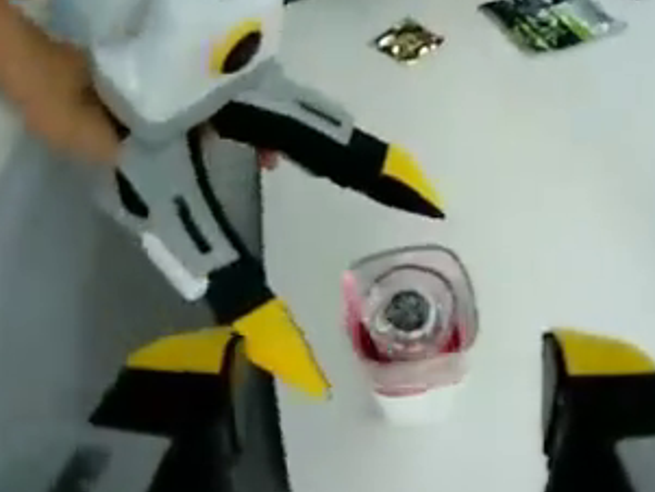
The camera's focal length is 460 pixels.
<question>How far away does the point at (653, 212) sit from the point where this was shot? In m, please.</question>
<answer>0.300</answer>
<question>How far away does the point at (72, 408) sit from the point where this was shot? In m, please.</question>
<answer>0.213</answer>
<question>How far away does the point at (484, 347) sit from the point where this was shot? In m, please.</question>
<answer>0.285</answer>
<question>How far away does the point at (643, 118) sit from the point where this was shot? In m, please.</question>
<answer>0.345</answer>
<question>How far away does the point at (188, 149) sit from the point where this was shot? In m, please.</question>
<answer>0.192</answer>
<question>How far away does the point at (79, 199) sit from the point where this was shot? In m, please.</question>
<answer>0.267</answer>
